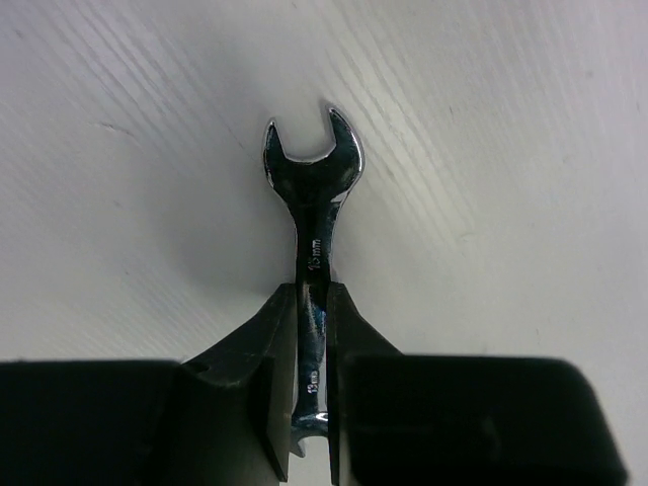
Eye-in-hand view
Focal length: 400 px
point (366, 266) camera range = 6.0 inches.
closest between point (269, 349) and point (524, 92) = Point (269, 349).
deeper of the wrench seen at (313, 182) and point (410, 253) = Point (410, 253).
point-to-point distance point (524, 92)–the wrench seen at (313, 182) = 3.1 inches.
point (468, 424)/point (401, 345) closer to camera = Point (468, 424).
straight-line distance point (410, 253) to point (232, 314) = 2.8 inches.
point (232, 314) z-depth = 5.9 inches.
